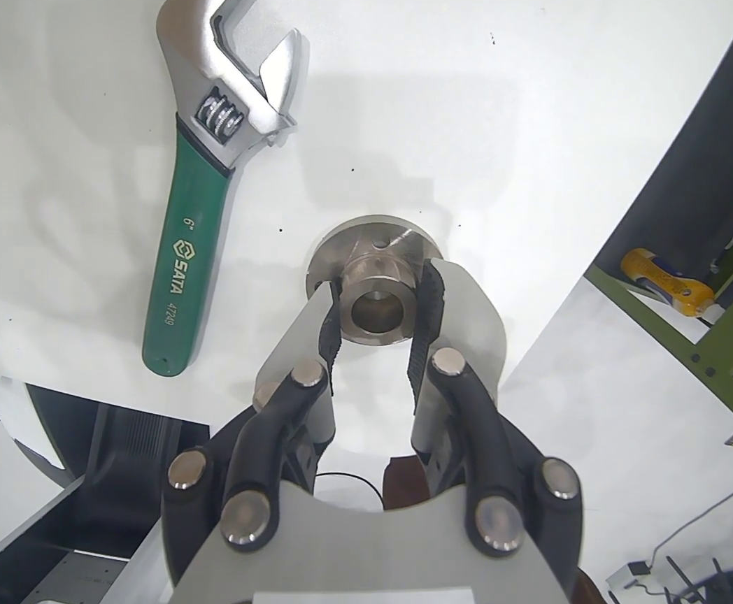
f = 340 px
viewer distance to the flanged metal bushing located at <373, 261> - 12.0 centimeters
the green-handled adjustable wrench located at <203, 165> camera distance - 10.6 centimeters
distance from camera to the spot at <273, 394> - 8.3 centimeters
